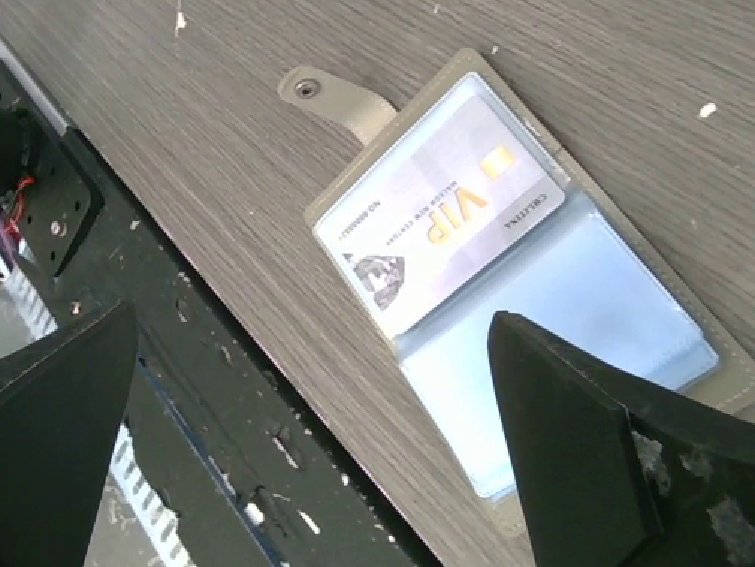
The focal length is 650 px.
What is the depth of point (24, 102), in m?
0.46
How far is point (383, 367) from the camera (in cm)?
27.7
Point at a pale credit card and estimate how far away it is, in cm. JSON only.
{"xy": [458, 190], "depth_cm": 24.9}
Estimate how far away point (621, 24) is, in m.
0.23
